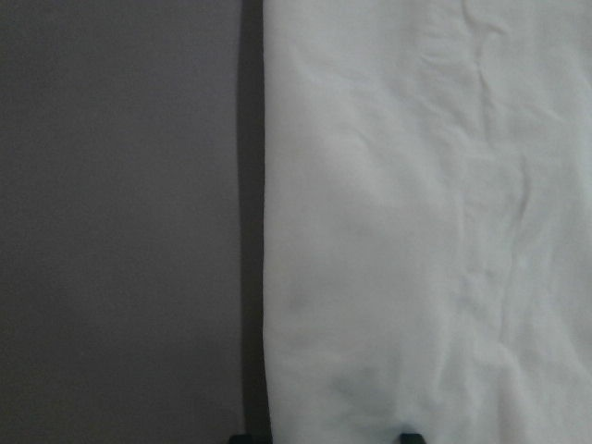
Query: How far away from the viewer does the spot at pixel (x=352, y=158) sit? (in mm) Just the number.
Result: 161
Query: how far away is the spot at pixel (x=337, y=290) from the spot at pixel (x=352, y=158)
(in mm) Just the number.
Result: 50
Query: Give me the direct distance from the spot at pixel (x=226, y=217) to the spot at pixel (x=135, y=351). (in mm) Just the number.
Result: 56
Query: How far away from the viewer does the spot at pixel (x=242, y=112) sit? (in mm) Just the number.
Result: 162
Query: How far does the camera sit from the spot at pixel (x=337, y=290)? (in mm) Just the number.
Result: 156
